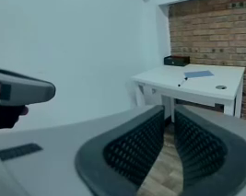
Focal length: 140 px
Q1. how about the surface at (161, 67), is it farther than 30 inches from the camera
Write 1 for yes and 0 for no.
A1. 1

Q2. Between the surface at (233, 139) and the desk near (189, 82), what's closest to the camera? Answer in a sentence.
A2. Of the surface at (233, 139) and the desk near (189, 82), nearest the camera position is the surface at (233, 139).

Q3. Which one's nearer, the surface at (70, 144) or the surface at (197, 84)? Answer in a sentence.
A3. Of the surface at (70, 144) and the surface at (197, 84), the shallower in depth is the surface at (70, 144).

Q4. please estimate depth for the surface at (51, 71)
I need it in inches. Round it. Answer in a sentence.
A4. The distance from the camera to the surface at (51, 71) is 40 inches.

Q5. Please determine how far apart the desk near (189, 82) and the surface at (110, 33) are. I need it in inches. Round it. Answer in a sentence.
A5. Going straight from the desk near (189, 82) to the surface at (110, 33) covers 31 inches.

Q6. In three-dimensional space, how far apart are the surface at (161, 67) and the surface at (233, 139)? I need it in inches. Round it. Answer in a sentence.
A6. The segment joining the surface at (161, 67) and the surface at (233, 139) has a length of 53 inches.

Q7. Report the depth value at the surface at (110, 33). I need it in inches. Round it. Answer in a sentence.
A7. The z-distance from the camera to the surface at (110, 33) is 46 inches.

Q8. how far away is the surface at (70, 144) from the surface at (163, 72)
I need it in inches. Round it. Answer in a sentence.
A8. In the real scene, the surface at (163, 72) and the surface at (70, 144) are separated by 47 inches, point to point.

